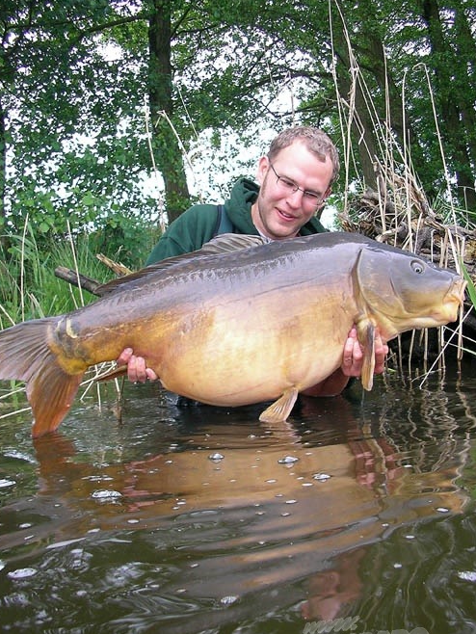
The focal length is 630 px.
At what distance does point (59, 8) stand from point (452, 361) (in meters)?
6.48

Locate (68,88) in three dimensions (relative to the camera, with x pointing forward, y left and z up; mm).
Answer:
(8891, 2361, 3192)

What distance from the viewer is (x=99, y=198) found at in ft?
21.2

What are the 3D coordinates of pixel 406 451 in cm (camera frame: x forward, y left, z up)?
(207, -55, -44)

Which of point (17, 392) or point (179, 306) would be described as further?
point (17, 392)

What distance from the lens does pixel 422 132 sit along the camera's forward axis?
13632 mm

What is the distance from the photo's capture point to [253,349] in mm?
2287

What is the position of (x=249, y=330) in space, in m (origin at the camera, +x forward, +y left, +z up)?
(2.29, -0.04, -0.05)

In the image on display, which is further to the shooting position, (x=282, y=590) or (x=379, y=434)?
(x=379, y=434)

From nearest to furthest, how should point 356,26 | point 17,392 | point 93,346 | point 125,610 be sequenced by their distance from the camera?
point 125,610, point 93,346, point 17,392, point 356,26

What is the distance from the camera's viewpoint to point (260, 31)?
1172cm

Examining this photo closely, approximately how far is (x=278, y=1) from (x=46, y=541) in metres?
11.9

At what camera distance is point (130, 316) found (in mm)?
2316

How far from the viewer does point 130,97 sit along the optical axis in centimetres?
948

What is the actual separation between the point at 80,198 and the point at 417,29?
9535 mm

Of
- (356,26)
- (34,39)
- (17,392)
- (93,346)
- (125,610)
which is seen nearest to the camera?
(125,610)

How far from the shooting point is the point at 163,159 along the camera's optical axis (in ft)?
29.5

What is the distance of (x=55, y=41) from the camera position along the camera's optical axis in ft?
29.1

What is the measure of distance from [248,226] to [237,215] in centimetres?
9

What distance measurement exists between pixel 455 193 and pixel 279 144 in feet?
32.4

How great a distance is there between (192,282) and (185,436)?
613 millimetres

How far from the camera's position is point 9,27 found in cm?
815

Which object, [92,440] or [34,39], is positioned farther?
[34,39]
